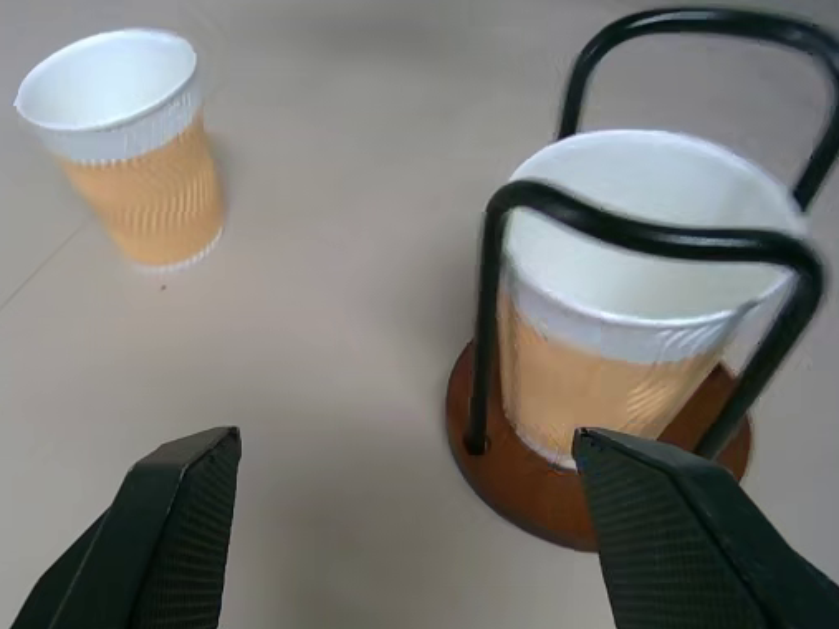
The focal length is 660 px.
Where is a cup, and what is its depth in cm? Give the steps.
Pixel: (110, 103)
Endpoints: (79, 191), (201, 99)
Size in pixels = √((201 - 79)² + (191 - 99)²) = 153 px
Real size ≈ 6.6 cm
Distance from the camera = focal length × real size / size in pixels = 660 × 6.6 / 153 = 28.5 cm
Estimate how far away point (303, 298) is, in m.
0.30
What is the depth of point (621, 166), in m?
0.19
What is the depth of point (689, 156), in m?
0.18
